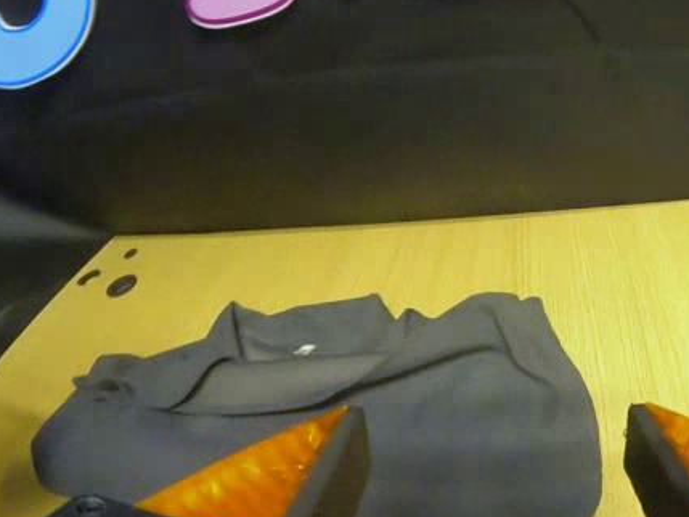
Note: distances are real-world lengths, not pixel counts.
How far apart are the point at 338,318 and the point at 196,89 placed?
301 mm

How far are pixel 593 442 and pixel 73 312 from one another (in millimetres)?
677

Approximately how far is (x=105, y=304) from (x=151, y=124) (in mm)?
293

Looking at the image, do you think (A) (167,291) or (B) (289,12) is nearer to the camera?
(B) (289,12)

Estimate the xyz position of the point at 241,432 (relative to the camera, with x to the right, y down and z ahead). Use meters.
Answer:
(-0.093, 0.165, 0.408)

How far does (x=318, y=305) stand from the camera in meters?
0.536

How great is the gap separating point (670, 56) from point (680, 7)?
0.187 feet

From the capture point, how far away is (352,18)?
1.314ft

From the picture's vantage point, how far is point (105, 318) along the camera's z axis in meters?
0.641

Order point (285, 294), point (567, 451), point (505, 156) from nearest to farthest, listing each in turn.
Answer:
point (567, 451) → point (505, 156) → point (285, 294)

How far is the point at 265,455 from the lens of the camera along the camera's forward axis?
5.17 inches

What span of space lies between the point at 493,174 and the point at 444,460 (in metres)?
0.339

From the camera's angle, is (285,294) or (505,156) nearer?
(505,156)

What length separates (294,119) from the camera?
1.670ft

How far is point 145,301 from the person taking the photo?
64.7 cm

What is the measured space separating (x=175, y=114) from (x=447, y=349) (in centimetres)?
39.3

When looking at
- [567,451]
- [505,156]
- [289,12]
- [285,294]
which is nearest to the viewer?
[567,451]

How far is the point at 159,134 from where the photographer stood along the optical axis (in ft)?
1.843

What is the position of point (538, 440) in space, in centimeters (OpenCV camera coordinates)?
(12.3, 14.5, 31.4)

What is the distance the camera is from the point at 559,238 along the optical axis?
514 mm

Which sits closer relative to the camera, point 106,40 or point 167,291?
point 106,40

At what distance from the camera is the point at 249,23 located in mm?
421

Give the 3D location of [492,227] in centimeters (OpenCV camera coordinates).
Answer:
(16.6, -3.9, 56.4)
